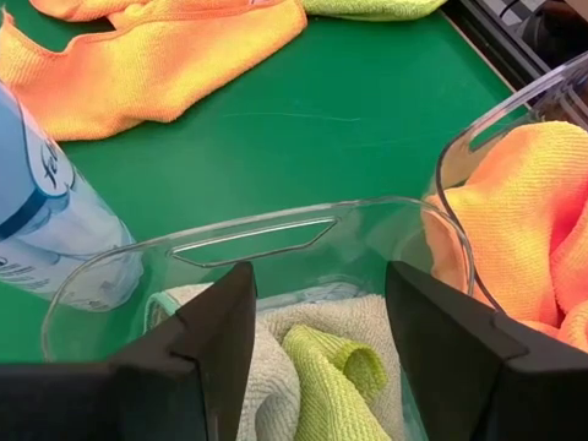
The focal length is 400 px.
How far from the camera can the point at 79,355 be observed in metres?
0.236

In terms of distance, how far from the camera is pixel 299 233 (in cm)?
27.8

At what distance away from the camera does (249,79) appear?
1.071 ft

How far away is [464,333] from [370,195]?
0.755ft

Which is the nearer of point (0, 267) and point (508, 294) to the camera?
point (0, 267)

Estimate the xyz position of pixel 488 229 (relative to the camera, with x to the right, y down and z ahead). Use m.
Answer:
(0.096, 0.005, 0.200)

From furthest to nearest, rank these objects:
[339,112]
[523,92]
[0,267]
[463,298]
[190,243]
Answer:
[339,112], [190,243], [523,92], [0,267], [463,298]

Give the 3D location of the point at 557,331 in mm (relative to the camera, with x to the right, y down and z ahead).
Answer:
(139, 58, 212)

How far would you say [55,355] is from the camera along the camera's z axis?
23.4cm

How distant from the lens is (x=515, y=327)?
2.72 inches

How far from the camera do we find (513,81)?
34.3cm

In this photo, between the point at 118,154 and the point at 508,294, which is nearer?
the point at 508,294

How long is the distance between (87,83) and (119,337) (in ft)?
0.580

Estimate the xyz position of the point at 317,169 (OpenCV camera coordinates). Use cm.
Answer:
(1.8, -3.8, 29.9)

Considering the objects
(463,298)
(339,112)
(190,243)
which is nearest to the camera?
(463,298)

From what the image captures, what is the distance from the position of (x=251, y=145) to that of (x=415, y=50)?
17.5 cm

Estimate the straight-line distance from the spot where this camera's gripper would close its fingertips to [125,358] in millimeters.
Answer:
60

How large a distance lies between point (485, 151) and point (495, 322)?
18.7 cm

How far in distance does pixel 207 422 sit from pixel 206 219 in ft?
0.727

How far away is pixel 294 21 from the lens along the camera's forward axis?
1.094 ft

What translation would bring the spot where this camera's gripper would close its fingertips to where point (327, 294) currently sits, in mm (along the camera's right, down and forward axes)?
(14, 29, 147)

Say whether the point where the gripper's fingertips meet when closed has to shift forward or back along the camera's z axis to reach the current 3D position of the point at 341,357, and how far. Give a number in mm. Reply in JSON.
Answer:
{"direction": "forward", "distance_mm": 55}

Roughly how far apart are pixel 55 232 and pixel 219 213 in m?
0.134

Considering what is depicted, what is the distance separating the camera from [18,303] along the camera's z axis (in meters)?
0.245

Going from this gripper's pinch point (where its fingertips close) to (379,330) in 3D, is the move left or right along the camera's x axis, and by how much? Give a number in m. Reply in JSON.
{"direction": "right", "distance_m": 0.037}

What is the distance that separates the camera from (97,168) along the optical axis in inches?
11.24

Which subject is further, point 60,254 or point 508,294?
point 508,294
